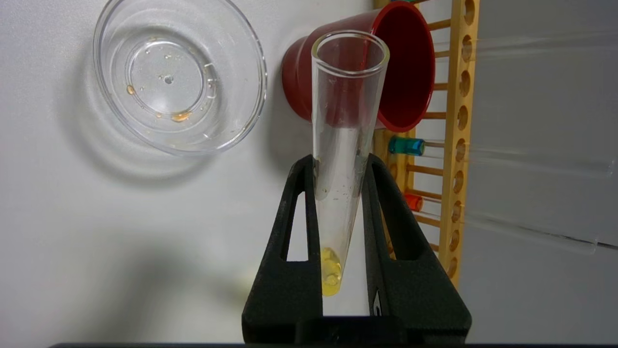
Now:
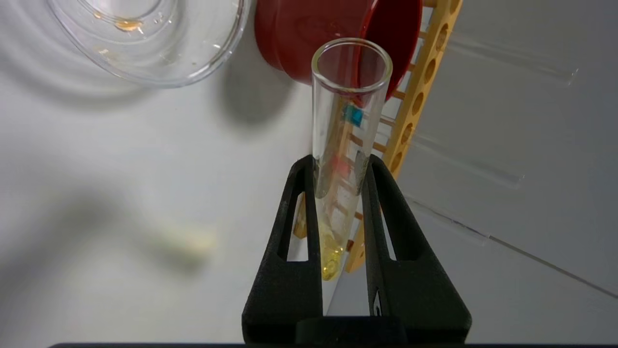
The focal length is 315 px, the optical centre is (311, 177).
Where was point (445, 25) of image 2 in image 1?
[466, 36]
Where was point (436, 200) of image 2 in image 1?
[530, 217]
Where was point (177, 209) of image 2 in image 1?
[248, 263]
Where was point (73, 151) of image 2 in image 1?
[154, 223]
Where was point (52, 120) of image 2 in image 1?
[136, 200]
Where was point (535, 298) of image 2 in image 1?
out of view
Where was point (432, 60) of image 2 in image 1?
[464, 72]
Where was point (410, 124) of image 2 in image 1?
[462, 140]
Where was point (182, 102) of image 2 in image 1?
[234, 167]
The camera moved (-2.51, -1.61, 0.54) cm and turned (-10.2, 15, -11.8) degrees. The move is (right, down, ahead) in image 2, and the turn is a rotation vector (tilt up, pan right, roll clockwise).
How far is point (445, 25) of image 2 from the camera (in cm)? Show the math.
In image 1: (466, 36)
Lens distortion: small
With the camera's turn undone = (466, 36) rotated by (10.2, -15, 11.8) degrees = (412, 9)
Parallax in x = 412 - 445 = -33 px
Pixels from centre = 412 - 311 = 101 px
Depth = (focal length * move right - pixels from centre * move ahead) / parallax = (315 * (-2.51) - 101 * 0.54) / (-33) = (-790.65 - 54.54) / (-33) = -845.19 / (-33) = 25.6 cm
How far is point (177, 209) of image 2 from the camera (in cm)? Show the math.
In image 1: (248, 263)
Lens distortion: small
With the camera's turn undone = (248, 263) rotated by (10.2, -15, 11.8) degrees = (147, 186)
Parallax in x = 147 - 177 = -30 px
Pixels from centre = 147 - 311 = -164 px
Depth = (focal length * move right - pixels from centre * move ahead) / parallax = (315 * (-2.51) - (-164) * 0.54) / (-30) = (-790.65 - (-88.56)) / (-30) = -702.09 / (-30) = 23.4 cm
